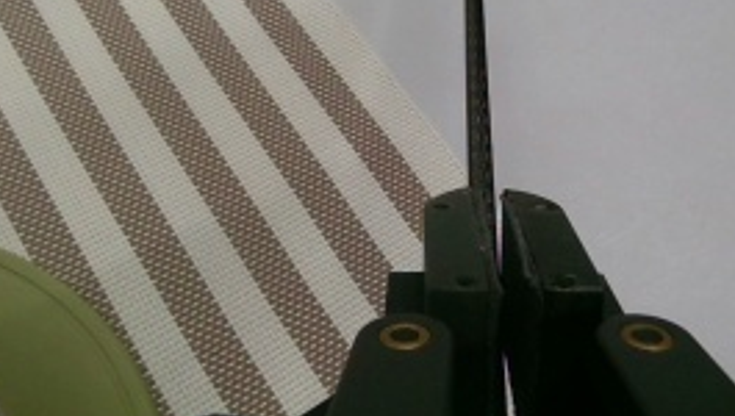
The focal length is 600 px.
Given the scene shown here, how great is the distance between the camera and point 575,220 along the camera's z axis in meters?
0.182

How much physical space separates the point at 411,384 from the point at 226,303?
113 mm

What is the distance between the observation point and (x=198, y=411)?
158 mm

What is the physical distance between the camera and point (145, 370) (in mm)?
162

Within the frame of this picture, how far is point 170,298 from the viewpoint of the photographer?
16.9 centimetres

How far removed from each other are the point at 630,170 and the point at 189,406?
149 mm

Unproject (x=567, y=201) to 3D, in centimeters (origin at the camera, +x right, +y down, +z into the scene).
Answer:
(6.3, -0.2, 18.5)

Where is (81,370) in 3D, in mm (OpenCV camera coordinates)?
(-69, 40, 155)

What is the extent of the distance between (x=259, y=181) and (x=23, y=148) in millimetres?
67

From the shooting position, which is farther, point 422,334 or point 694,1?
point 694,1

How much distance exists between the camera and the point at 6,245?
173 millimetres

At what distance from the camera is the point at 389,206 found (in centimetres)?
18.1

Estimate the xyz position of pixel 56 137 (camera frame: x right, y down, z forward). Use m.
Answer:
(-0.089, -0.021, 0.186)

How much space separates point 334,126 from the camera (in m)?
0.191

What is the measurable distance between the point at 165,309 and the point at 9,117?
7.6cm

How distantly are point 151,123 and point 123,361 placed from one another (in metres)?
0.071

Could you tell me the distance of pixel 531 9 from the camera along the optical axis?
0.701 feet

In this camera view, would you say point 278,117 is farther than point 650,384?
Yes

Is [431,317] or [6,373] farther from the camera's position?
[6,373]

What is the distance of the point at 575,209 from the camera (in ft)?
0.603

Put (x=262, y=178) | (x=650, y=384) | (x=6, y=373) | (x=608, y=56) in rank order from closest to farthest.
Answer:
(x=650, y=384)
(x=6, y=373)
(x=262, y=178)
(x=608, y=56)

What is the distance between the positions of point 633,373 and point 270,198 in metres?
0.133

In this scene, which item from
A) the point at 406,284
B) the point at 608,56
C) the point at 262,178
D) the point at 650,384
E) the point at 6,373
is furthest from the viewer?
the point at 608,56
